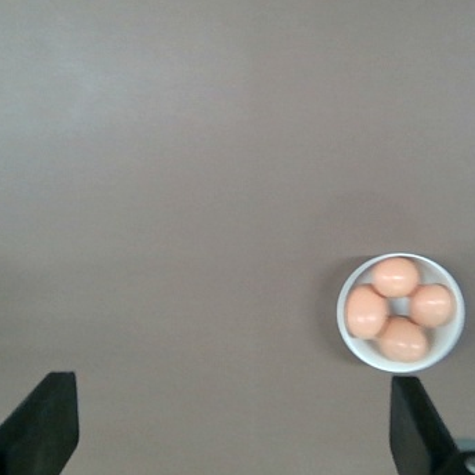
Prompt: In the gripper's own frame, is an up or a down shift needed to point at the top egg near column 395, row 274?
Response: down

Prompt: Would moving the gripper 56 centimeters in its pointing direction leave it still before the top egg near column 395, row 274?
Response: no

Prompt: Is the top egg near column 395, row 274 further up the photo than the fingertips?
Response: yes

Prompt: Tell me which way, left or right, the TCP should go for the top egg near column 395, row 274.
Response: right

